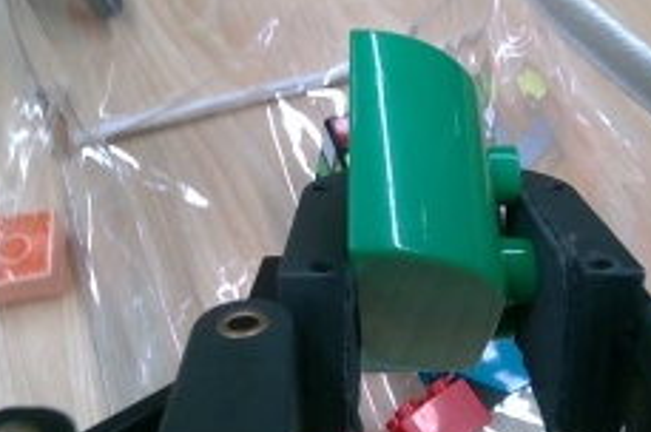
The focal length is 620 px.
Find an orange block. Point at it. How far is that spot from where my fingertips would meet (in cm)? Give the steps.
Where the fingertips would meet: at (432, 224), depth ~ 11.2 cm
Orange block: at (12, 240), depth ~ 24.6 cm
Forward = object depth - fingertip depth = 24.6 - 11.2 = 13.4 cm
Right of the fingertips ~ -15.7 cm
Down from the fingertips ~ 1.6 cm
Total distance = sqrt(forward**2 + right**2 + down**2) = sqrt(13.4**2 + (-15.7)**2 + 1.6**2) = 20.7 cm
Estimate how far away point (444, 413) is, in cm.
22.4
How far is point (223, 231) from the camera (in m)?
0.287
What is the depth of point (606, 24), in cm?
10.5
